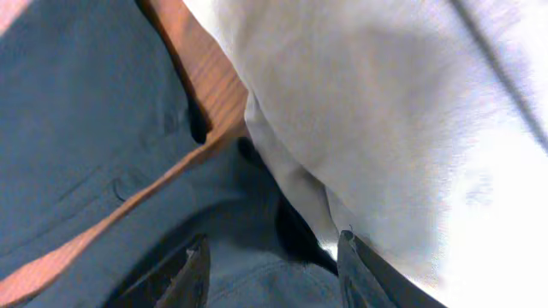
- What's the range from the camera to the spot at column 539, row 139? I need it in millimetres. Just the number.
= 71
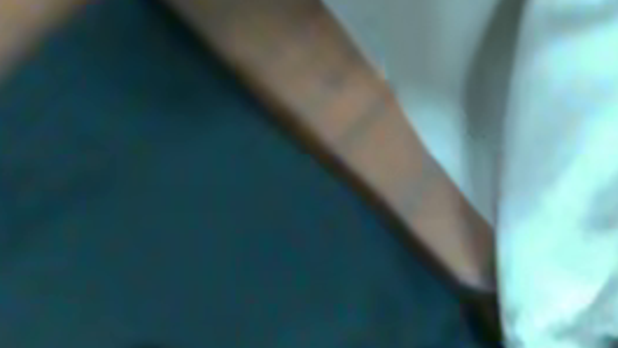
- What's the range from the camera to the spot at column 96, row 110? I need it in millimetres. Just the number.
= 177
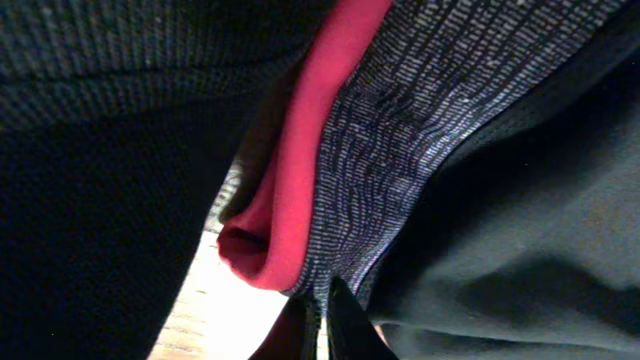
- What's the range from the camera to the spot at column 620, row 201? I need it in millimetres. Just the number.
= 110
